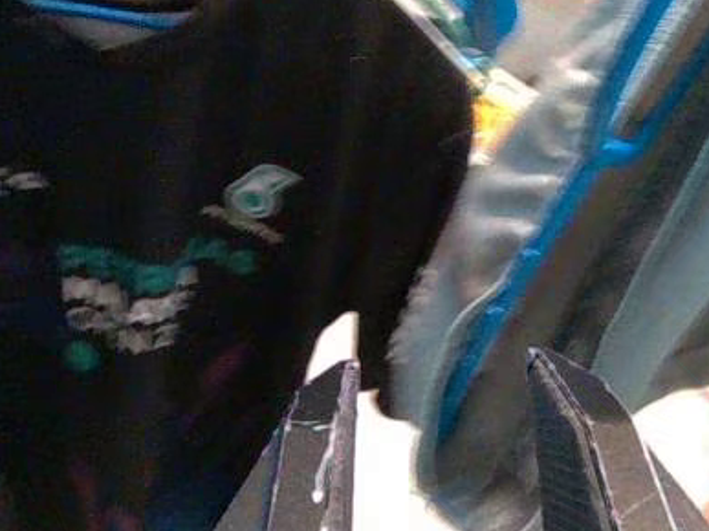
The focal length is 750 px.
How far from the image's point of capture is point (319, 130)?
0.43 m

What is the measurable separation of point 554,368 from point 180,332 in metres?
0.43

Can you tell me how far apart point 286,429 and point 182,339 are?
1.441 ft

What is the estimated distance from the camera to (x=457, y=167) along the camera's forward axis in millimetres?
447

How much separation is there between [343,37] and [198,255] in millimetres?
168

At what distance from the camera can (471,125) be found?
43.9 cm

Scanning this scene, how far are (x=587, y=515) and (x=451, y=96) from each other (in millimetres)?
373

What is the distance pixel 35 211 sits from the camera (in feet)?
1.44

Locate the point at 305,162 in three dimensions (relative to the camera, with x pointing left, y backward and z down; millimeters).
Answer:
(30, -447, -62)

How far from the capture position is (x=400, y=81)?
42.3cm

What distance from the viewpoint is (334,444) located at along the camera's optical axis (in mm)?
84

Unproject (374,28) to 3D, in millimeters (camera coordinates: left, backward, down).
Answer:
(-11, -403, -129)

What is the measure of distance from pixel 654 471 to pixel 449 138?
14.77 inches

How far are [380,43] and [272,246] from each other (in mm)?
154

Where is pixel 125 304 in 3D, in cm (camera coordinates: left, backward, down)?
(14.5, -47.4, 2.5)

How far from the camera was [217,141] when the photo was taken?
42.3cm

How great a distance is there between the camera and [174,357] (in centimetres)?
51.8

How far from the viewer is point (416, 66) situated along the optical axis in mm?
419
